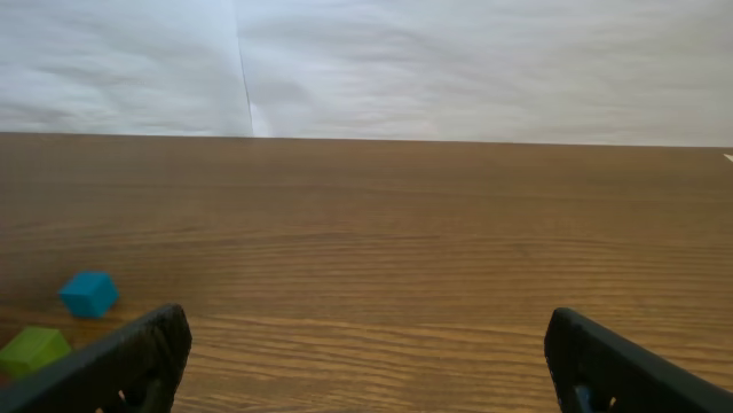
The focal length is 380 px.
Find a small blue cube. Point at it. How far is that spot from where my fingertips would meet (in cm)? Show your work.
Where the fingertips would meet: pixel (366, 326), depth: about 9.9 cm
Small blue cube: pixel (87, 293), depth: about 30.7 cm
Forward = object depth - fingertip depth = 30.7 - 9.9 = 20.8 cm
Right of the fingertips: about -22.9 cm
Down from the fingertips: about 3.7 cm
Distance = sqrt(forward^2 + right^2 + down^2) = sqrt(20.8^2 + (-22.9)^2 + 3.7^2) = 31.2 cm
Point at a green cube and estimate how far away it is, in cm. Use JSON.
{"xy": [37, 348], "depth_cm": 25.8}
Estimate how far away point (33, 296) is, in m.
0.34
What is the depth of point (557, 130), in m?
0.60
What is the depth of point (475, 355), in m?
0.29
